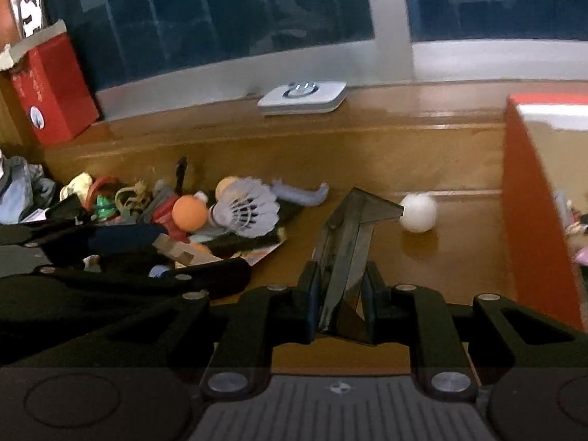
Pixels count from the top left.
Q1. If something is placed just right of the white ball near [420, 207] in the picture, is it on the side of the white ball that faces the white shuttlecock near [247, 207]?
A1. no

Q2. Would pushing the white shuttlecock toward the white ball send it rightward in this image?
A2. yes

